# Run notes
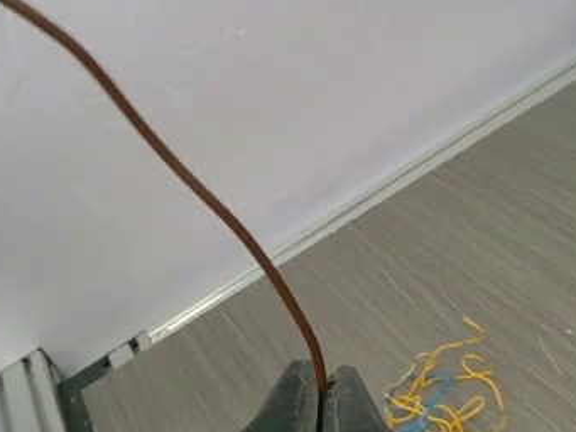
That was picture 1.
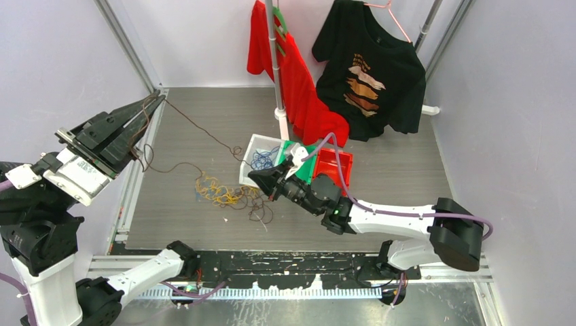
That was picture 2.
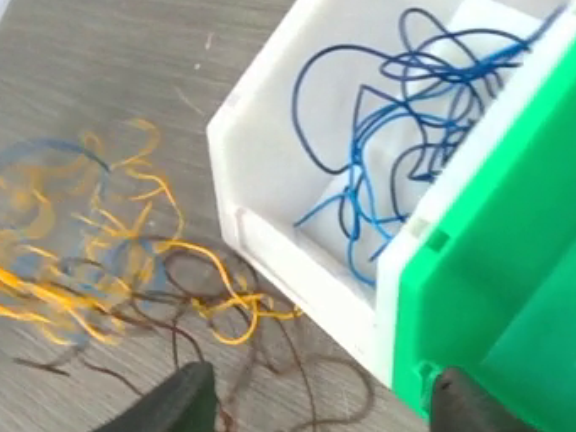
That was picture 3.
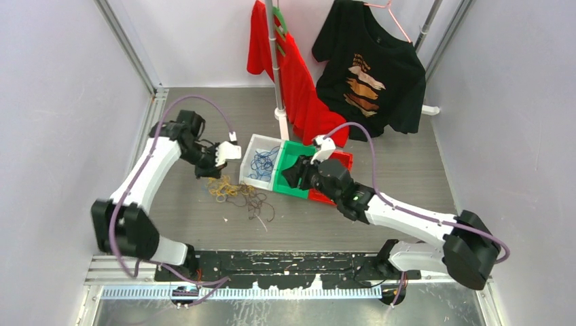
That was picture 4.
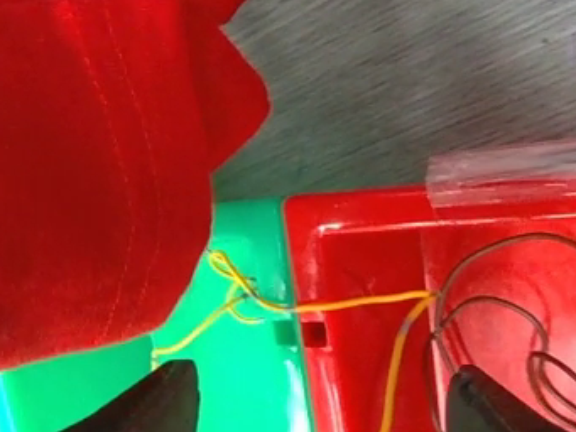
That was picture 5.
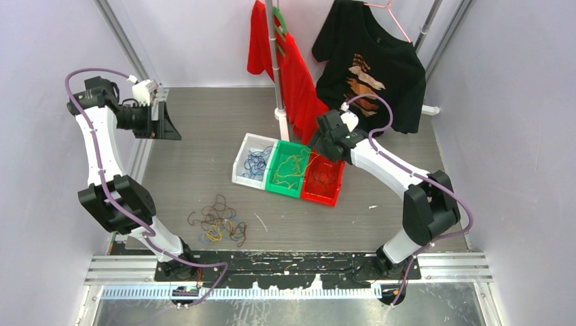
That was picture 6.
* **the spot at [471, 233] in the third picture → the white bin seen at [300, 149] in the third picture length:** 4.9 in.
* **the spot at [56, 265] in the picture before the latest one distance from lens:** 4.7 in.
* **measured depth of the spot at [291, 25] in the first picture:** 26.7 in.
